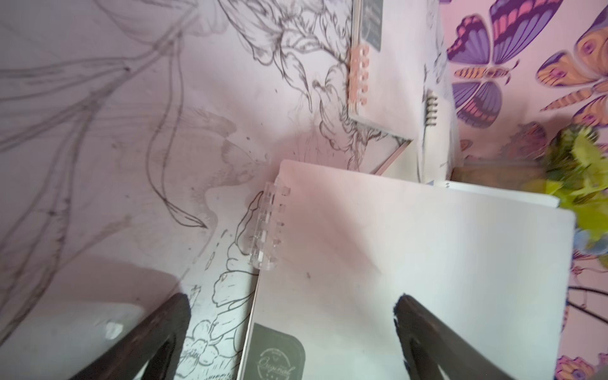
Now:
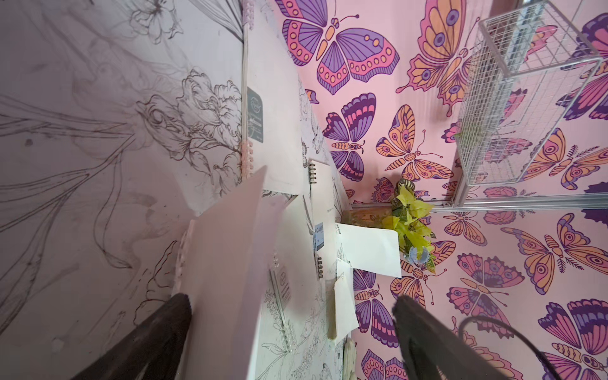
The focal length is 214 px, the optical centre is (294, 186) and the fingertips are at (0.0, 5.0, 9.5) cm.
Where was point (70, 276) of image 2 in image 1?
[117, 236]
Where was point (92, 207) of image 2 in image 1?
[141, 128]
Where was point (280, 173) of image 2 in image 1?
[395, 104]
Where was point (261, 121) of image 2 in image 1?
[380, 14]
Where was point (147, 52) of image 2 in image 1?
out of view
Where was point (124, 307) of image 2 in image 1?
[199, 279]
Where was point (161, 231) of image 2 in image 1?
[244, 175]
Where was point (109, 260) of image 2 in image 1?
[173, 214]
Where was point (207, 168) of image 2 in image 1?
[305, 85]
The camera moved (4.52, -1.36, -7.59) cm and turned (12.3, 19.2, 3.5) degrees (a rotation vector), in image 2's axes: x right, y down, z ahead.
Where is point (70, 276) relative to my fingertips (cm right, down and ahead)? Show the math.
Match in image 1: (117, 236)
Lens distortion: small
Without the rotation = (117, 236) rotated by (-12.3, -19.2, -3.5) degrees = (-90, 352)
Disparity in x = -90 - 70 = -160 px
Pixels from centre = -90 - 294 = -384 px
Depth = (focal length * move right - pixels from centre * move ahead) / disparity = (214 * 4.52 - (-384) * (-7.59)) / (-160) = (967.28 - 2914.56) / (-160) = -1947.28 / (-160) = 12.2 cm
Right of the camera ≈ -12.8 cm
Down from the camera ≈ 4.8 cm
Offset = (right, down, depth) - fingertips = (-12.8, 4.8, 12.2) - (0.0, 5.0, 9.5) = (-12.8, -0.2, 2.7) cm
If I closed now, would that point be between the fingertips? no
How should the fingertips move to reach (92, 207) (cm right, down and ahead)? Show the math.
Match in image 1: (141, 128)
Lens distortion: small
Without the rotation = (141, 128) rotated by (-12.3, -19.2, -3.5) degrees = (-2, 178)
Disparity in x = -2 - 92 = -94 px
Pixels from centre = -2 - 294 = -296 px
Depth = (focal length * move right - pixels from centre * move ahead) / disparity = (214 * 4.52 - (-296) * (-7.59)) / (-94) = (967.28 - 2246.64) / (-94) = -1279.36 / (-94) = 13.6 cm
Right of the camera = (x - centre x) * depth / focal length = (92 - 294) * 13.6 / 214 = -12.8 cm
Down from the camera = (y - centre y) * depth / focal length = (207 - 186) * 13.6 / 214 = 1.3 cm
Offset = (right, down, depth) - fingertips = (-12.8, 1.3, 13.6) - (0.0, 5.0, 9.5) = (-12.8, -3.7, 4.1) cm
If I closed now, would that point be between the fingertips? no
